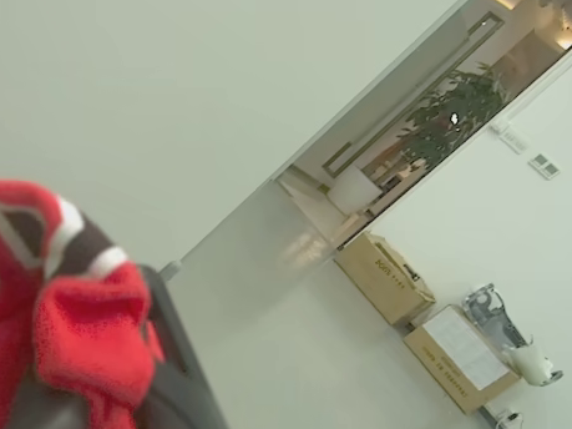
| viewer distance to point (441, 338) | 11.7 ft |
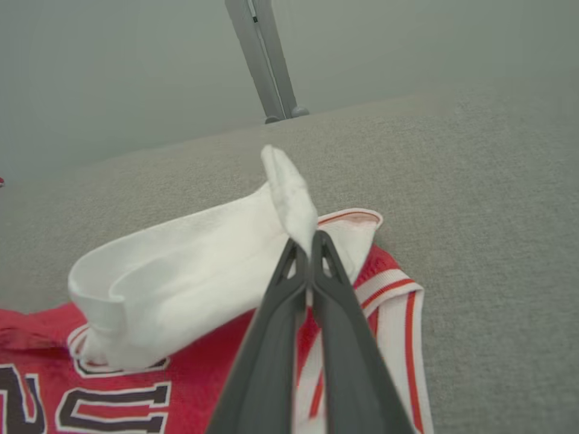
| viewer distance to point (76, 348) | 0.5 ft |
